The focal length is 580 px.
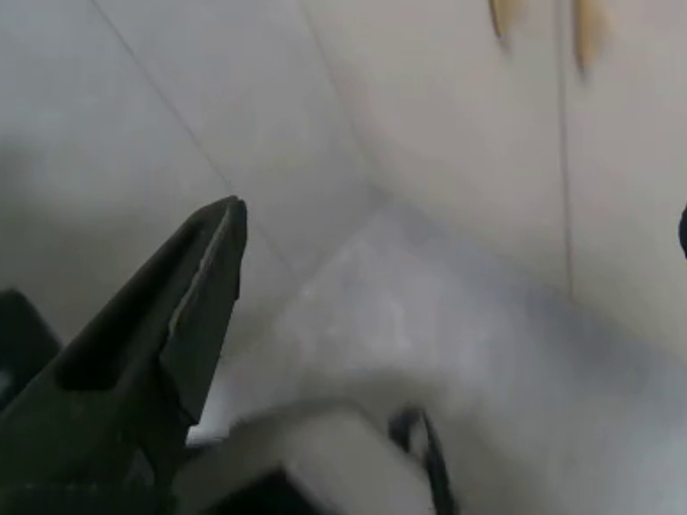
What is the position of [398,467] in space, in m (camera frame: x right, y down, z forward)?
(0.068, 0.252, 0.702)

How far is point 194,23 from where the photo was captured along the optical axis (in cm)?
69.9

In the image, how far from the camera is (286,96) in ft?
2.709

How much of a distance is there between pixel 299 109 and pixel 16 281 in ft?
1.367

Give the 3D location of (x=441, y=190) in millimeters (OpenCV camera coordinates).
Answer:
(127, -86, 737)

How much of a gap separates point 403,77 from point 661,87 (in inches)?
11.98

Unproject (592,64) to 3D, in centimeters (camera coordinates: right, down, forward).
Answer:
(18.2, -14.2, 39.8)

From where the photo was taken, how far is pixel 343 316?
1035 millimetres

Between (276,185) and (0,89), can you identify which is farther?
(276,185)

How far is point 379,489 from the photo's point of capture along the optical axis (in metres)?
0.686

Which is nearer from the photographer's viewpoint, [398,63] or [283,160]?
[398,63]

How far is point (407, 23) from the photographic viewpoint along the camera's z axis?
542 mm

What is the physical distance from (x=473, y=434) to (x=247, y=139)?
53.5 centimetres

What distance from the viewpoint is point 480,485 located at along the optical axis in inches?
31.72

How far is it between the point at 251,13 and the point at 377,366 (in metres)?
0.565

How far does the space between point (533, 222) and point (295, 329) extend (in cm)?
55.8

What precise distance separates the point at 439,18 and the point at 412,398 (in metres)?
0.599

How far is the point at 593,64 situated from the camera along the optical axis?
0.396 meters

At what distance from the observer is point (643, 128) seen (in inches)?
15.75

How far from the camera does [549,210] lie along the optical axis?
0.576m
